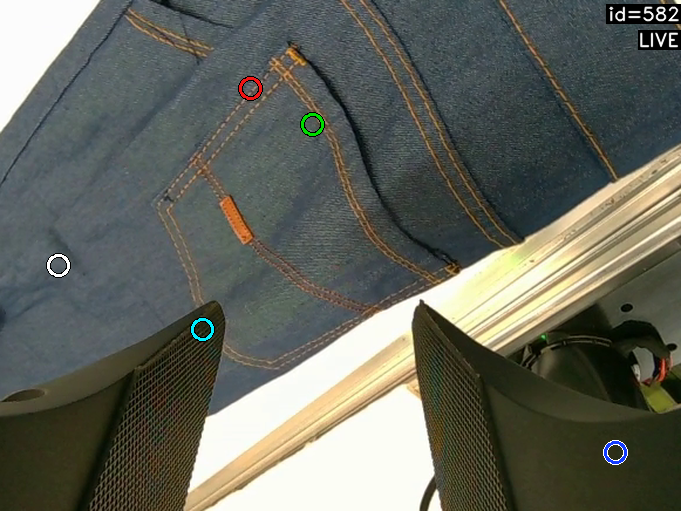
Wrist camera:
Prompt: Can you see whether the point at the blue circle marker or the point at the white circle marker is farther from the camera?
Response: The point at the white circle marker

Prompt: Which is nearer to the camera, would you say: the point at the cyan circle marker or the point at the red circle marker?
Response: The point at the cyan circle marker

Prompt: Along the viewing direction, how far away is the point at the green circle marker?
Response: 24 cm

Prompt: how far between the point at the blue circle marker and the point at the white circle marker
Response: 36 cm

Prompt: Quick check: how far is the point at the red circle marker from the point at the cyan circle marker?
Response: 15 cm

